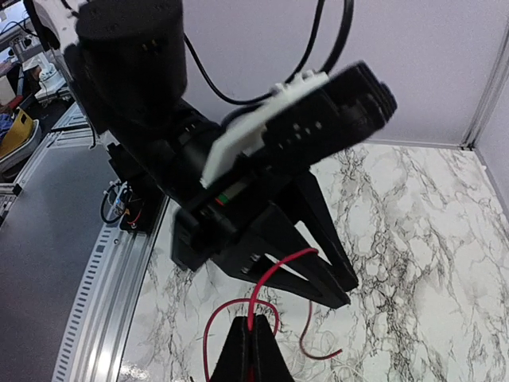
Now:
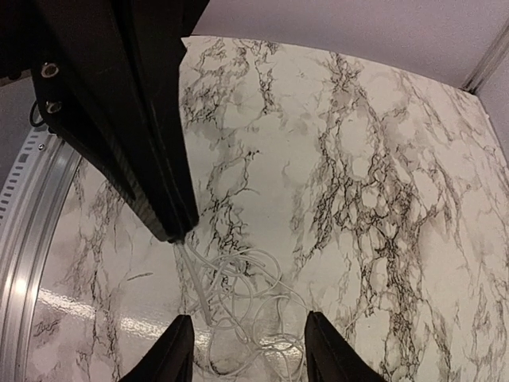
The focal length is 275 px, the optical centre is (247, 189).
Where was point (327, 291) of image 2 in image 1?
[340, 340]
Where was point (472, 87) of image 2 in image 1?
[471, 140]
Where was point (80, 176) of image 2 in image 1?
[153, 265]
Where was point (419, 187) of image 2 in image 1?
[415, 252]
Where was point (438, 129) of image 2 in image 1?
[434, 196]
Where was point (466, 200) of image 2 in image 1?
[459, 255]
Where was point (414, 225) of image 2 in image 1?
[410, 284]
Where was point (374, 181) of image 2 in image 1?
[376, 253]
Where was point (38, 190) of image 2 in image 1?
[118, 275]
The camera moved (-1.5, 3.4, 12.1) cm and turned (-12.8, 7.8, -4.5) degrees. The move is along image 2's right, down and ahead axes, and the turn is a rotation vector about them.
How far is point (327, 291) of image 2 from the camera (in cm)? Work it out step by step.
Same point in image 1: (340, 340)
Lens distortion: too large to triangulate
Estimated depth ≈ 25.6 cm
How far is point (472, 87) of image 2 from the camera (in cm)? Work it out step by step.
Same point in image 1: (471, 140)
Lens distortion: too large to triangulate
Estimated depth ≈ 47.0 cm
